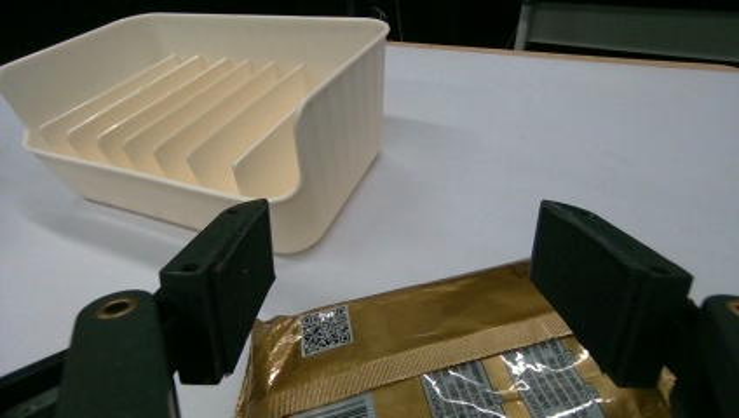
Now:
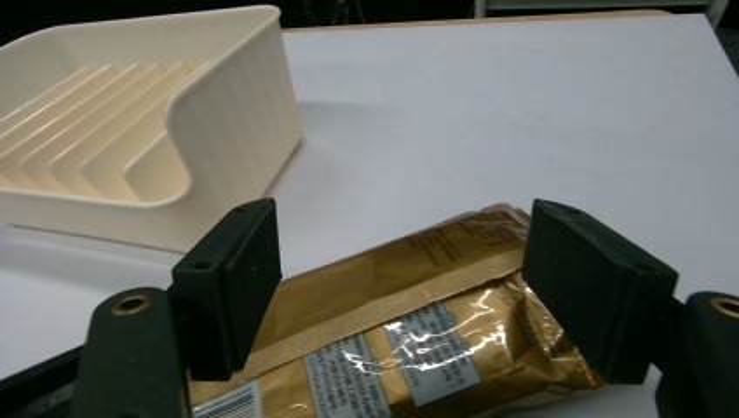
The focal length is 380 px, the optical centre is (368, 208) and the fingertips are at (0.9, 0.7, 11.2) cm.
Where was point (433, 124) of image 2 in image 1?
[512, 154]
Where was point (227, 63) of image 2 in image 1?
[345, 73]
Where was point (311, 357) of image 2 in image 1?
[427, 378]
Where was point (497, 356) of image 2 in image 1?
[622, 402]
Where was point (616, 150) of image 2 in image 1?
[704, 201]
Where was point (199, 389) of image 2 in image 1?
[309, 394]
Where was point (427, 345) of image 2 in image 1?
[548, 381]
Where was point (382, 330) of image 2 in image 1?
[500, 359]
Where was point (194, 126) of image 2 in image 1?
[312, 130]
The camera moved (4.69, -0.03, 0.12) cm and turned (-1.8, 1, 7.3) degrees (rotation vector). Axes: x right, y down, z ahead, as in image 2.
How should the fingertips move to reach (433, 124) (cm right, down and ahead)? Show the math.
Match in image 1: (512, 154)
Lens distortion: small
Without the rotation = (512, 154) rotated by (1.8, -1, -7.3) degrees = (497, 125)
Shift in x = 497 − 433 = 64 px
Pixels from centre = 497 − 368 = 129 px
Depth = (focal length × move right − pixels from centre × move ahead) ÷ shift = (380 × 4.69 − 129 × 0.12) ÷ 64 = (1782.2 − 15.48) ÷ 64 = 1766.72 ÷ 64 = 27.6 cm
Right of the camera = (x − centre x) × depth ÷ focal length = (433 − 368) × 27.6 ÷ 380 = 4.7 cm
Down from the camera = (y − centre y) × depth ÷ focal length = (124 − 208) × 27.6 ÷ 380 = -6.1 cm
Offset = (right, down, depth) − fingertips = (4.7, -6.1, 27.6) − (0.9, 0.7, 11.2) = (3.8, -6.8, 16.4) cm
Would closing now pinch that exact spot? no
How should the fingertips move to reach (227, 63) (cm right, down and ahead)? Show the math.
Match in image 1: (345, 73)
Lens distortion: small
Without the rotation = (345, 73) rotated by (1.8, -1, -7.3) degrees = (320, 64)
Shift in x = 320 − 227 = 93 px
Pixels from centre = 320 − 368 = -48 px
Depth = (focal length × move right − pixels from centre × move ahead) ÷ shift = (380 × 4.69 − (-48) × 0.12) ÷ 93 = (1782.2 − (-5.76)) ÷ 93 = 1787.96 ÷ 93 = 19.2 cm
Right of the camera = (x − centre x) × depth ÷ focal length = (227 − 368) × 19.2 ÷ 380 = -7.1 cm
Down from the camera = (y − centre y) × depth ÷ focal length = (63 − 208) × 19.2 ÷ 380 = -7.3 cm
Offset = (right, down, depth) − fingertips = (-7.1, -7.3, 19.2) − (0.9, 0.7, 11.2) = (-8.0, -8.0, 8.0) cm
Would closing now pinch that exact spot? no
